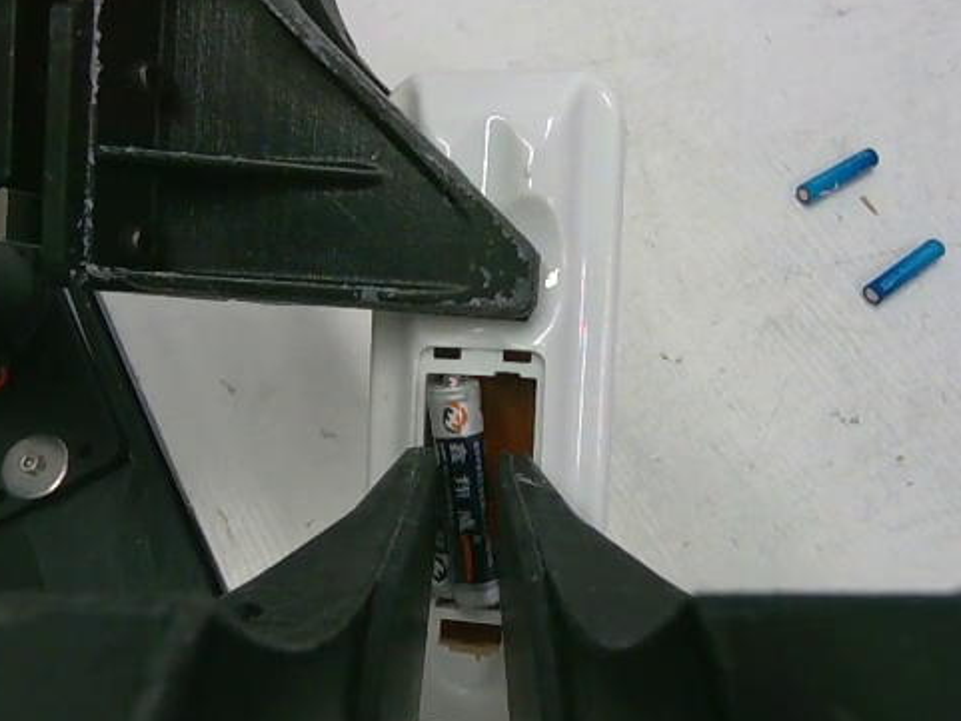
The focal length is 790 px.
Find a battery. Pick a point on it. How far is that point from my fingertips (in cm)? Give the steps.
Where the fingertips would meet: at (463, 472), depth ≈ 14.9 cm
Battery: at (454, 396), depth ≈ 14.7 cm
Ahead = object depth − fingertip depth = 14.7 − 14.9 = -0.2 cm
Right of the fingertips ≈ -0.2 cm
Down from the fingertips ≈ -1.4 cm
Straight-line distance = √(ahead² + right² + down²) = √((-0.2)² + (-0.2)² + (-1.4)²) = 1.4 cm
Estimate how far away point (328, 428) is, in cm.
35.0
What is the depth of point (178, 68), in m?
0.145
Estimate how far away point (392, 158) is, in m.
0.141
